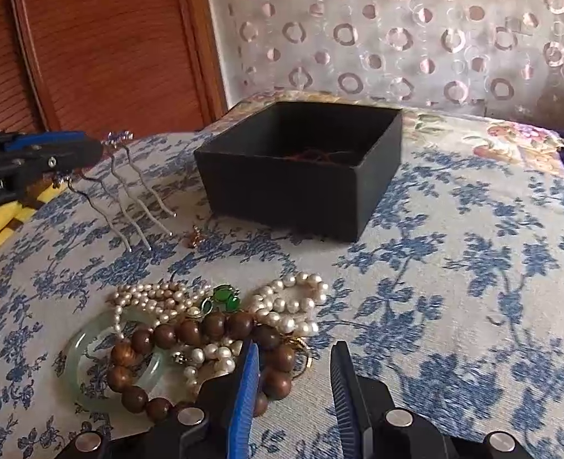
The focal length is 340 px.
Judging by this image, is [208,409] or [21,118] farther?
[21,118]

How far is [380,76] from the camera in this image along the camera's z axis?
1.886 meters

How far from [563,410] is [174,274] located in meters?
0.250

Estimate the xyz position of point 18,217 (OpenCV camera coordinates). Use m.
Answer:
(-0.542, -0.043, 0.551)

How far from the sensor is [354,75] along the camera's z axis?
1.948 meters

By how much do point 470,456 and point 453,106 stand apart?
215.3 cm

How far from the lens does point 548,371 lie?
0.124 metres

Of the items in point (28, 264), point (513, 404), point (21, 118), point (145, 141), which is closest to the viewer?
point (513, 404)

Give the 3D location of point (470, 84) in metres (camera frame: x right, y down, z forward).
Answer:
(1.087, -0.886, 1.666)

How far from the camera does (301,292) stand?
0.193m

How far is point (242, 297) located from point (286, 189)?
0.075 metres

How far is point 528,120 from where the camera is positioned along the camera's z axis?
1580 mm

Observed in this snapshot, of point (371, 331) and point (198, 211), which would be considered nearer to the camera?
point (371, 331)

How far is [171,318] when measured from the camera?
0.182 metres

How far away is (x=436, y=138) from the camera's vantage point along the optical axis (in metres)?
1.033

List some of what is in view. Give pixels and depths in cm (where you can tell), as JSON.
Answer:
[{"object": "comb", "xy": [139, 205], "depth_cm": 31.8}, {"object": "jade bangle", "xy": [86, 354]}]

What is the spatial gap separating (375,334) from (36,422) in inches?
8.13

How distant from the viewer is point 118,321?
0.627ft
